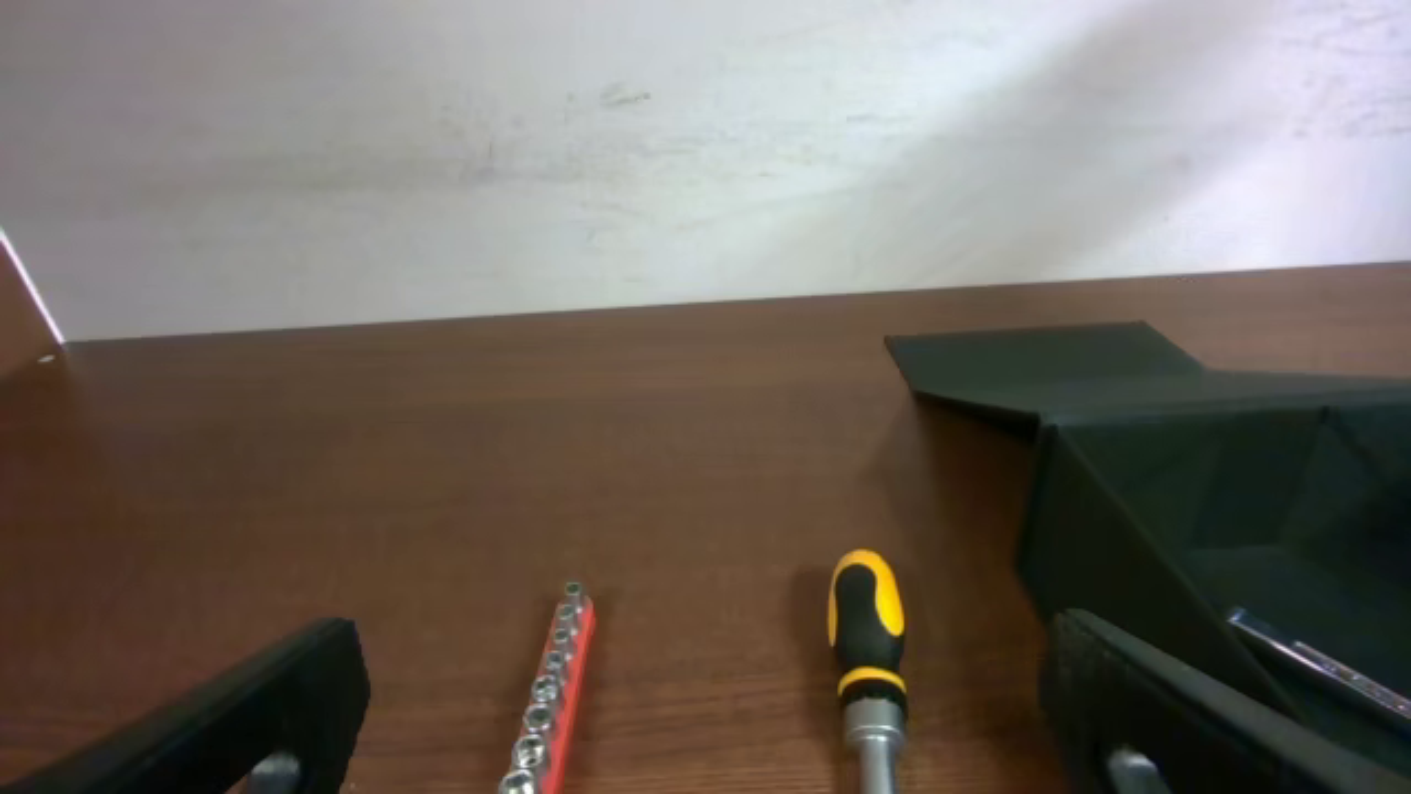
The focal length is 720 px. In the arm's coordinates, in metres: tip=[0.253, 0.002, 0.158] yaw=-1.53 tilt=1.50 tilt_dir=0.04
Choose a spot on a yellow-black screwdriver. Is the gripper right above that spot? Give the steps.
Yellow-black screwdriver: at (867, 640)
Going straight down, the gripper lands: below the image
Offset right in the image ≈ 0.055 m
Offset up in the image ≈ 0.125 m
Image right, in the arm's axes = (cos(yaw), sin(yaw)) = (cos(-1.53), sin(-1.53)) = (0.041, -0.999)
Image up, in the arm's axes = (-sin(yaw), cos(yaw)) = (0.999, 0.041)
Move = offset right × image right + offset up × image up = 0.055 × (0.041, -0.999) + 0.125 × (0.999, 0.041) = (0.127, -0.050) m
New position = tip + move = (0.253, 0.002) + (0.127, -0.050) = (0.380, -0.048) m
Distance to move = √(0.127² + (-0.050)²) = 0.136 m
Lined up (within 0.02 m)? 0.136 ≥ 0.02, so no
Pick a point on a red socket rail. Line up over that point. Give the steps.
Red socket rail: at (552, 684)
Going straight down, the gripper lands: below the image
Offset right in the image ≈ -0.064 m
Offset up in the image ≈ 0.113 m
Image right, in the arm's axes = (cos(yaw), sin(yaw)) = (cos(-1.53), sin(-1.53)) = (0.041, -0.999)
Image up, in the arm's axes = (-sin(yaw), cos(yaw)) = (0.999, 0.041)
Move = offset right × image right + offset up × image up = -0.064 × (0.041, -0.999) + 0.113 × (0.999, 0.041) = (0.110, 0.069) m
New position = tip + move = (0.253, 0.002) + (0.110, 0.069) = (0.363, 0.071) m
Distance to move = √(0.110² + 0.069²) = 0.130 m
Lined up before moving (within 0.02 m)? 0.130 ≥ 0.02, so no
